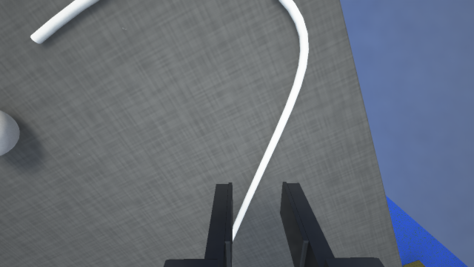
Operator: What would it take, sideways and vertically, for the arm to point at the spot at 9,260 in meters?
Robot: Left: 0.256 m, down: 0.132 m
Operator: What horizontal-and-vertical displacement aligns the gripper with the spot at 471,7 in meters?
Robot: Right: 0.305 m, up: 0.131 m
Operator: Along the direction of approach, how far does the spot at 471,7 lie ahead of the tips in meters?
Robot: About 0.224 m
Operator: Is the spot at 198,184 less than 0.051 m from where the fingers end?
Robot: Nope
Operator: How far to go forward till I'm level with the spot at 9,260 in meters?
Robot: About 0.059 m
